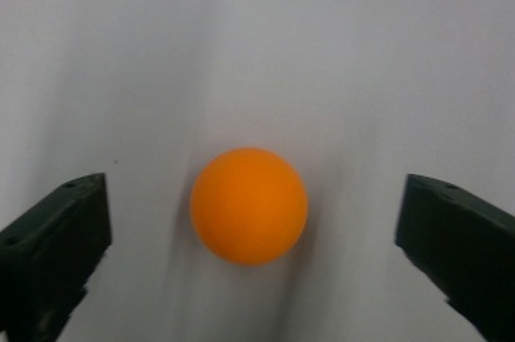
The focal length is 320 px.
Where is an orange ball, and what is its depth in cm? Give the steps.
Pixel: (247, 193)
Edges: (190, 206), (306, 206)
Span in pixels = 306 - 190 = 116 px
Real span ≈ 3.9 cm
Depth = focal length · real span / span in pixels = 320 · 3.9 / 116 = 10.8 cm
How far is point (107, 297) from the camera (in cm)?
13.9
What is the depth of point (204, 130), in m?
0.139
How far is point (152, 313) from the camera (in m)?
0.137
